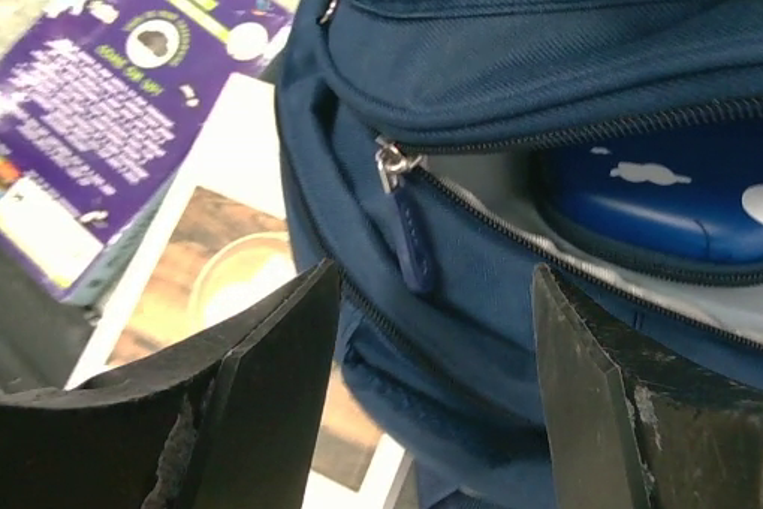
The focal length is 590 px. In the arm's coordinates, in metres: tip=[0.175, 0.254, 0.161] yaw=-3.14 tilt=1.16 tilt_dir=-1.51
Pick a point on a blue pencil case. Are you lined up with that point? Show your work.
Blue pencil case: at (697, 202)
Spot straight below the gripper: (447, 290)
Gap right in the image: about 0.070 m
Gap up in the image: about 0.022 m
Image right, in the arm's axes = (cos(yaw), sin(yaw)) = (cos(-3.14), sin(-3.14)) = (-1.000, -0.002)
Image up, in the arm's axes = (-sin(yaw), cos(yaw)) = (0.002, -1.000)
Move = gap right * image right + gap up * image up = 0.070 * (-1.000, -0.002) + 0.022 * (0.002, -1.000) = (-0.070, -0.022) m
Goal = tip + move = (0.175, 0.254) + (-0.070, -0.022) = (0.105, 0.232) m
Length of the move = sqrt((-0.070)^2 + (-0.022)^2) = 0.073 m
Lined up (within 0.02 m)? 0.073 >= 0.02, so no
